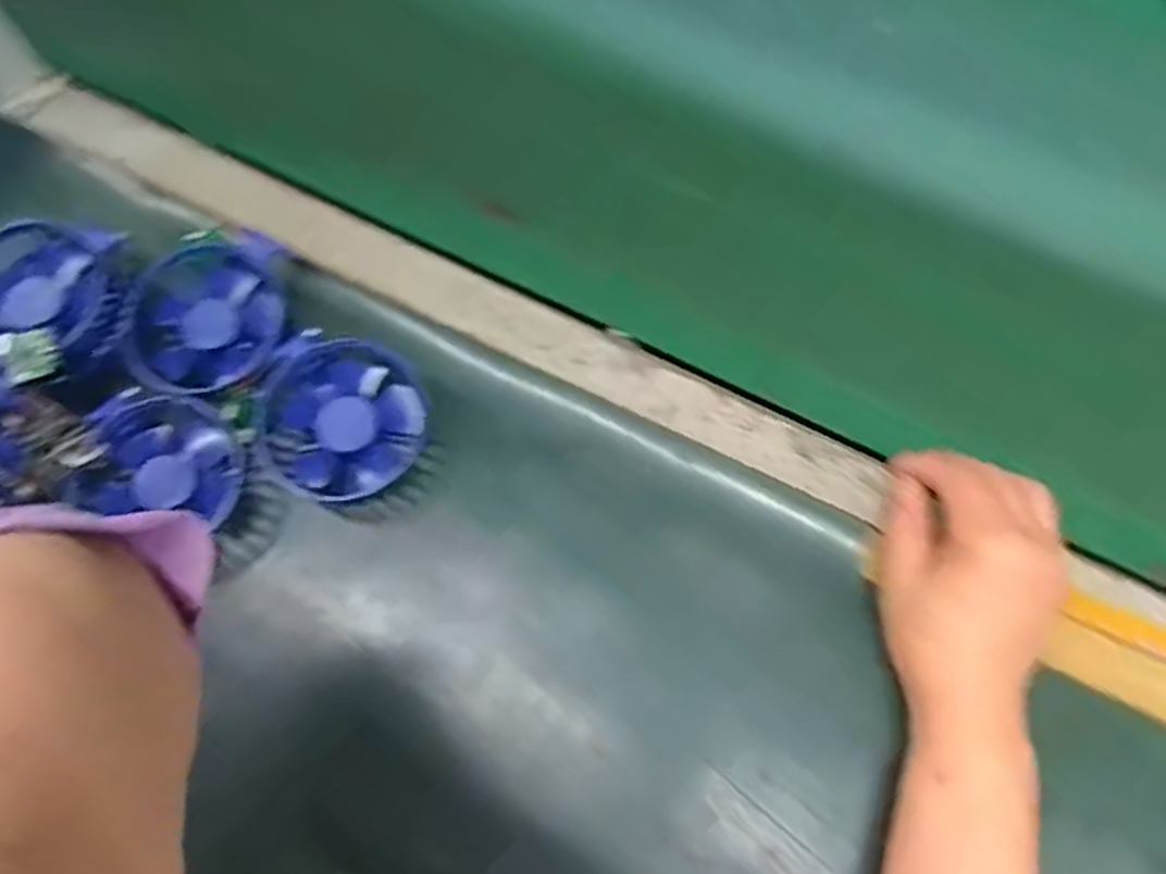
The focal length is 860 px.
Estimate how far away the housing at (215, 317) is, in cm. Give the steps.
Endpoints: (128, 315), (286, 315)
True span: about 9.4 cm
Apparent span = 286 - 128 = 158 px
Depth = focal length * true span / apparent span = 860 * 9.4 / 158 = 51.2 cm
